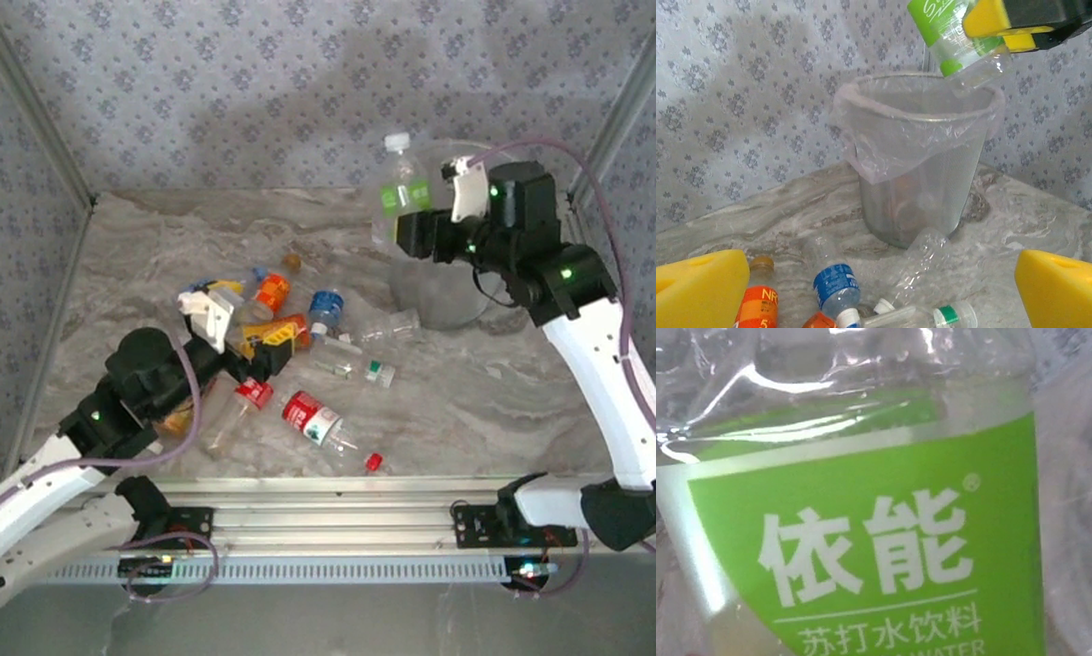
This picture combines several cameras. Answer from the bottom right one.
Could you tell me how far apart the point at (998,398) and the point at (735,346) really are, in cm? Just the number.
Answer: 3.5
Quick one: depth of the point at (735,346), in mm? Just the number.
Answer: 64
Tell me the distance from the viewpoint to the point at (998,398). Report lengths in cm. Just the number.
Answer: 5.8
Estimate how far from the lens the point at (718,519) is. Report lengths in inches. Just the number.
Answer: 2.3
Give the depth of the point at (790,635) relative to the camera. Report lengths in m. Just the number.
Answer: 0.062
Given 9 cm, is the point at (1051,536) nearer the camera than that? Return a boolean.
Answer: False
